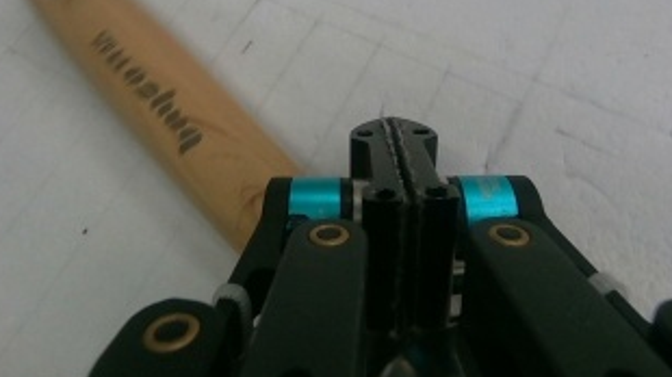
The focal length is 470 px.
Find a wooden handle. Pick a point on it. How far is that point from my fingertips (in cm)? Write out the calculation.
Where the fingertips would meet: at (377, 169), depth ≈ 11.2 cm
Wooden handle: at (220, 157), depth ≈ 9.7 cm
Ahead = object depth − fingertip depth = 9.7 − 11.2 = -1.5 cm
Right of the fingertips ≈ -3.3 cm
Down from the fingertips ≈ -0.4 cm
Straight-line distance = √(ahead² + right² + down²) = √((-1.5)² + (-3.3)² + (-0.4)²) = 3.6 cm
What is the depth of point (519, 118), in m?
0.117
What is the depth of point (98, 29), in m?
0.129
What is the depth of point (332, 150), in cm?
11.8
